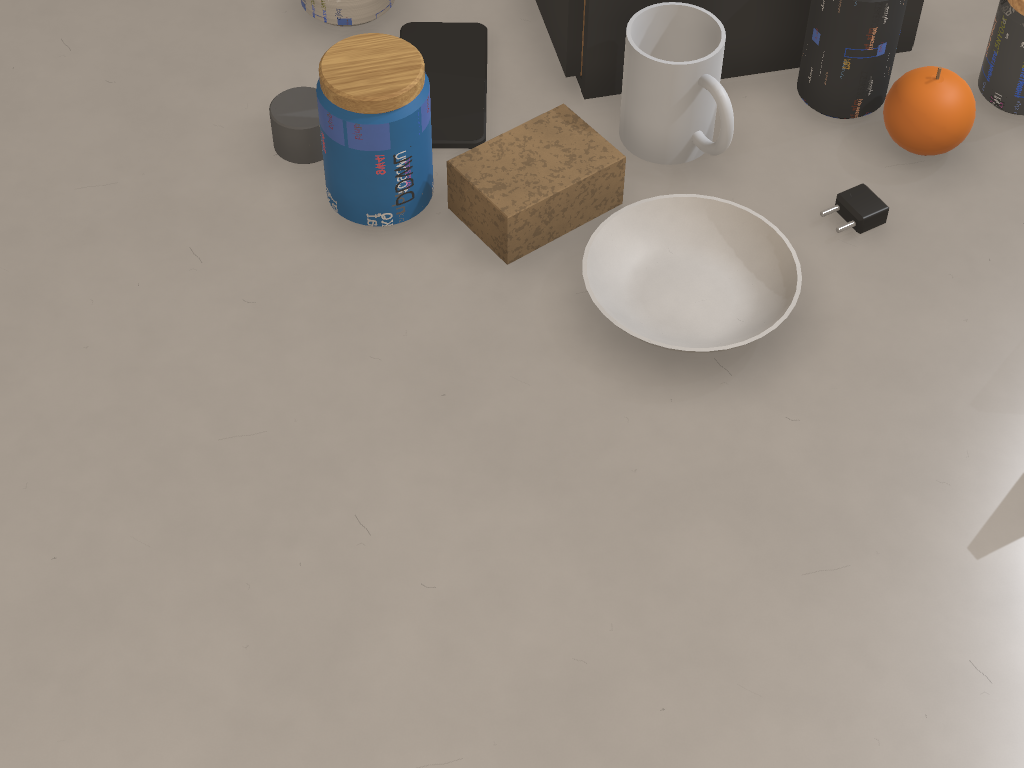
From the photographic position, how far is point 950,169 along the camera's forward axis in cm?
128.7

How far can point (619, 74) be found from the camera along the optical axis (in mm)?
1325

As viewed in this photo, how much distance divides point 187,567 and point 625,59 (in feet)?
1.62

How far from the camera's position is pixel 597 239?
3.922 feet

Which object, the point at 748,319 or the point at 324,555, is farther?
the point at 748,319

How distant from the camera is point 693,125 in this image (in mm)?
1263

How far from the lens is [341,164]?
119.8 centimetres

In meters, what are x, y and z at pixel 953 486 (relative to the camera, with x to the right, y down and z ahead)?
(0.282, 0.066, 1.093)

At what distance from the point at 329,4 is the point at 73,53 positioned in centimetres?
20.8

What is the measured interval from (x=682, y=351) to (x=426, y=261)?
0.21 meters

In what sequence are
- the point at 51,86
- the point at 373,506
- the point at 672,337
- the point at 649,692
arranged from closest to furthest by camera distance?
1. the point at 649,692
2. the point at 373,506
3. the point at 672,337
4. the point at 51,86

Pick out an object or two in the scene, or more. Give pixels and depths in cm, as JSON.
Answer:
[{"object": "phone", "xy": [454, 79], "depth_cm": 133.7}, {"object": "mug", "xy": [674, 91], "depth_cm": 123.4}]

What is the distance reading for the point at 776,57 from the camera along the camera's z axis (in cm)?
134.9

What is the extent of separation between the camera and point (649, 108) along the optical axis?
1252 millimetres

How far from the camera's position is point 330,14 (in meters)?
1.38

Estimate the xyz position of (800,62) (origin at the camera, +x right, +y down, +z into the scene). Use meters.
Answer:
(0.229, -0.256, 1.359)

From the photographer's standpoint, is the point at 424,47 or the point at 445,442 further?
the point at 424,47

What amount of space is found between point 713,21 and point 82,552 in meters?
0.59
